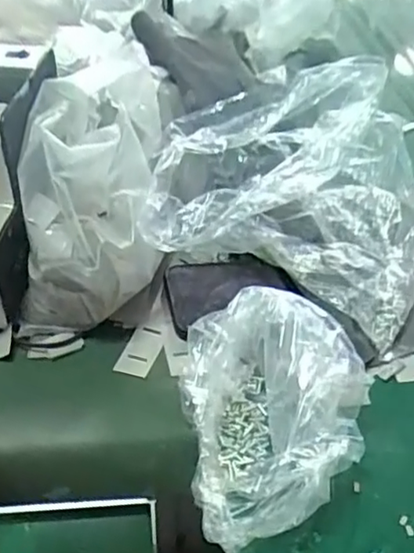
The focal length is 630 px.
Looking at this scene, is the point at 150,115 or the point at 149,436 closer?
the point at 149,436

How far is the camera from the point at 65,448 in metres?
0.403

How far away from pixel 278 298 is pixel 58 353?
0.164m

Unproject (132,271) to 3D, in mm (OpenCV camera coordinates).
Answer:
(-55, -4, 467)

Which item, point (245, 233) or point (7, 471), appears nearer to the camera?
point (7, 471)

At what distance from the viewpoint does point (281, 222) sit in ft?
1.708

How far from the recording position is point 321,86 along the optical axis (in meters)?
0.488

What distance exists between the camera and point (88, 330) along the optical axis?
462mm

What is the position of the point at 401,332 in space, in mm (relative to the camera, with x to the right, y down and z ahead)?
(146, 44, 490)

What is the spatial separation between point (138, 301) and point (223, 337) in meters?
0.087

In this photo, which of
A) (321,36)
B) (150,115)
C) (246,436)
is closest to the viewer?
(246,436)

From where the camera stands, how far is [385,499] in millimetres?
389

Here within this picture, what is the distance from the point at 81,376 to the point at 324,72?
10.73 inches

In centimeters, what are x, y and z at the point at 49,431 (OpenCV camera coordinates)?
(-10.8, 10.6, 41.5)

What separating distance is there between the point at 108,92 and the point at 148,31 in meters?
0.189

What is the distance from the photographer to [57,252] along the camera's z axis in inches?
17.20

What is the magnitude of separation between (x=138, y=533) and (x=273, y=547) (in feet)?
2.487

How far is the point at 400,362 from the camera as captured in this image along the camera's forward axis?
0.475 m

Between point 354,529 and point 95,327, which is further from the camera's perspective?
point 95,327

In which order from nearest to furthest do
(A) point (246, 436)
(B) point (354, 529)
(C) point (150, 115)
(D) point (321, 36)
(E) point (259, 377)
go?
(B) point (354, 529) → (A) point (246, 436) → (E) point (259, 377) → (C) point (150, 115) → (D) point (321, 36)

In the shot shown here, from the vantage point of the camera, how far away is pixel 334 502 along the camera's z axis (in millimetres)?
382

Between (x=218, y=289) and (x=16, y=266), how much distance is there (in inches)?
7.26

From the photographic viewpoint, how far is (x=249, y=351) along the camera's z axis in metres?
0.437
